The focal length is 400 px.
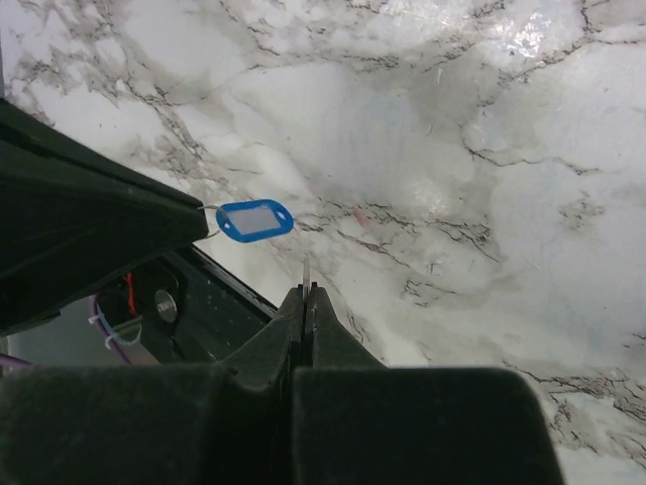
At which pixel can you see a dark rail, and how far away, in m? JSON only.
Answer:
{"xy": [217, 293], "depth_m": 0.317}

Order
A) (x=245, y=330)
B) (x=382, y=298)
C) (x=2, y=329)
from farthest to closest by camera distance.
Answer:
(x=245, y=330)
(x=382, y=298)
(x=2, y=329)

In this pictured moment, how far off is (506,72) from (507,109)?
15 mm

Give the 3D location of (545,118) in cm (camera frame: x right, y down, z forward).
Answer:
(9.2, -5.3, 16.4)

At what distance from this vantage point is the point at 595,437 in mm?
182

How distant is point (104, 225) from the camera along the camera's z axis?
13.7cm

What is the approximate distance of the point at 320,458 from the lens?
0.029m

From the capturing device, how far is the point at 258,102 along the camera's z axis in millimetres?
247

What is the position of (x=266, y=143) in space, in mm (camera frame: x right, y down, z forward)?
(-37, -64, 251)

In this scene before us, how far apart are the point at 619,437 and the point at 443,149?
0.502 ft

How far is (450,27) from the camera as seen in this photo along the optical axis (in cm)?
17.6

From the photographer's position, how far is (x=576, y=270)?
171mm

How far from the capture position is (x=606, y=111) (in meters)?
0.152

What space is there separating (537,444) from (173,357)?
15.18 inches

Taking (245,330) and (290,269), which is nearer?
(290,269)

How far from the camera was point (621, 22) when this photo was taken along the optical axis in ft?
0.473

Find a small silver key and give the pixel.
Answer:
(305, 271)

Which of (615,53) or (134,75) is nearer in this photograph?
(615,53)

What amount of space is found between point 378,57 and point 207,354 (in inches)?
10.44
